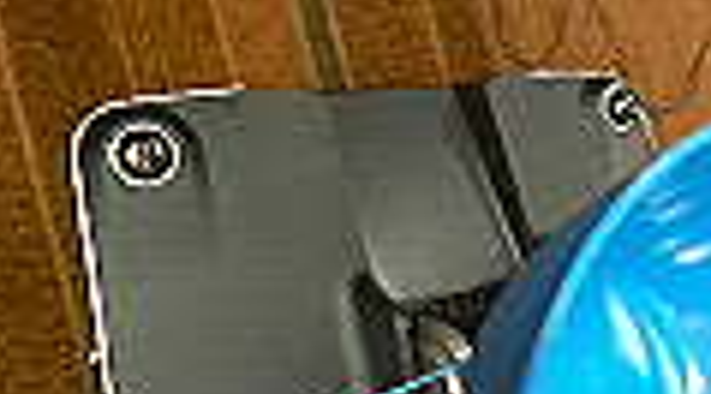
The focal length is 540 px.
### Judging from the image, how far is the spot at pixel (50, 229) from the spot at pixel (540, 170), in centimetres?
58.2

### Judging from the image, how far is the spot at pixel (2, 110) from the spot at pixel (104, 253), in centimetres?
38.0

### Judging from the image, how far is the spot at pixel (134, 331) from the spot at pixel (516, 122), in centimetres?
44.1

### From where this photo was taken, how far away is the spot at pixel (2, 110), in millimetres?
682

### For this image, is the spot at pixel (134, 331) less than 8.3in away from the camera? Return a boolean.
false

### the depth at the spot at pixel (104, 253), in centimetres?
42.7

